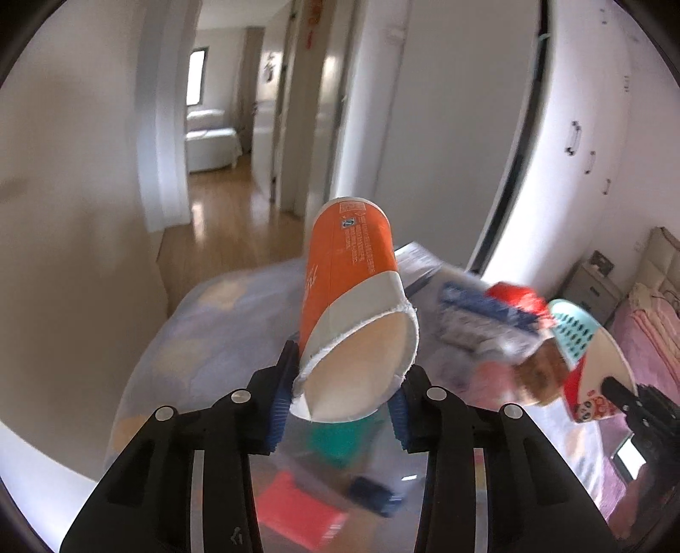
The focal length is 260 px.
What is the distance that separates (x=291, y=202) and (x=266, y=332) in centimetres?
210.1

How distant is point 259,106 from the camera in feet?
7.310

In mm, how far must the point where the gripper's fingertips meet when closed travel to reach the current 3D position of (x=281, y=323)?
152

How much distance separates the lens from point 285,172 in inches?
79.15

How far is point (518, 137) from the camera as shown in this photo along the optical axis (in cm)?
45.3

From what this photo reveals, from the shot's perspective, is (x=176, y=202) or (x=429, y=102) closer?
(x=429, y=102)

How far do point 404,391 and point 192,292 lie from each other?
0.286m

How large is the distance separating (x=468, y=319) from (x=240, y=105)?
16.336ft

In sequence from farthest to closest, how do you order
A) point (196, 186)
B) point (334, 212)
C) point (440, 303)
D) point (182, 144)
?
point (196, 186)
point (182, 144)
point (440, 303)
point (334, 212)

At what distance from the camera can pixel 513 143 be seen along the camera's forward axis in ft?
1.544

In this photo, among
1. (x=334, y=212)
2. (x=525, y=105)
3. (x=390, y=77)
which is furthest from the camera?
(x=390, y=77)

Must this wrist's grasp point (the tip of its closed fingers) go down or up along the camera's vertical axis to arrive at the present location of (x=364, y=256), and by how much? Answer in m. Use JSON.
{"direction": "up", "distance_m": 0.044}

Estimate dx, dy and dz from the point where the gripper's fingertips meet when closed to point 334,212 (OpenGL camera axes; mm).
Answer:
(-3, 71, -3)

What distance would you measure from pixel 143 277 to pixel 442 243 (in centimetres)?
112.3

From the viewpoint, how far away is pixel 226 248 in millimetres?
1699

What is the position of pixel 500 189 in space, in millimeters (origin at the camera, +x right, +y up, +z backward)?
(409, 234, -546)

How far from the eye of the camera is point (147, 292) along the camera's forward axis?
2.899 ft

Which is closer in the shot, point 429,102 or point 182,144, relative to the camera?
point 429,102

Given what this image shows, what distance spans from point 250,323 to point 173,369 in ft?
0.317

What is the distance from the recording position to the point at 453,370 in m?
0.203

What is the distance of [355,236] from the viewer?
11.1 cm

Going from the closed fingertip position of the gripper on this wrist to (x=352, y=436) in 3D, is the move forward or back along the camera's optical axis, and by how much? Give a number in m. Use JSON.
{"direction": "forward", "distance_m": 0.051}

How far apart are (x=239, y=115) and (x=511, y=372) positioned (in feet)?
16.555

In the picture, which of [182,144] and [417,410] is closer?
[417,410]

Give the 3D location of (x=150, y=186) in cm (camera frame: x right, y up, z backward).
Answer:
(-147.3, 73.8, -152.9)

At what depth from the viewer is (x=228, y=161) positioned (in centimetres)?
304.5

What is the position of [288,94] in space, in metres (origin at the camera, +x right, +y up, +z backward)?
(-0.391, 1.413, -1.584)
